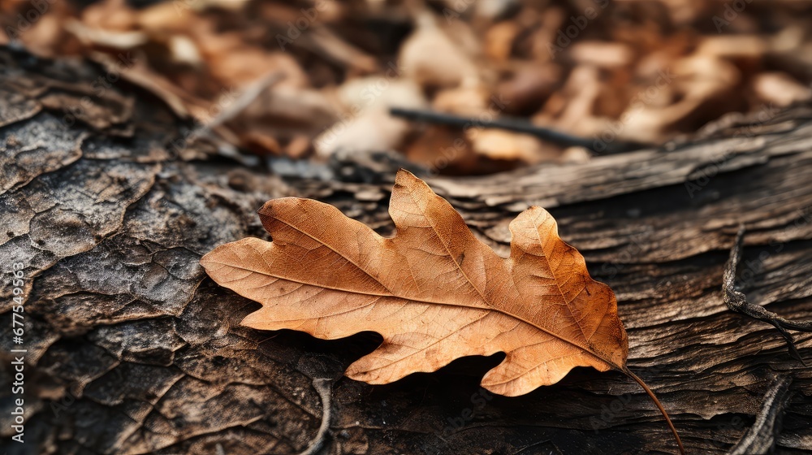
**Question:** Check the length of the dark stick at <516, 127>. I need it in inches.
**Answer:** Approx. 4 inches.

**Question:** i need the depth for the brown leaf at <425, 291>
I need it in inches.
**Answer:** Approx. 6 inches.

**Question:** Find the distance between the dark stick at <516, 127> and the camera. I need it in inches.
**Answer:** Approx. 11 inches.

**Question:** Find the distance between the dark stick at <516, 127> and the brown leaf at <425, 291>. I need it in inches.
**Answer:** Approx. 6 inches.

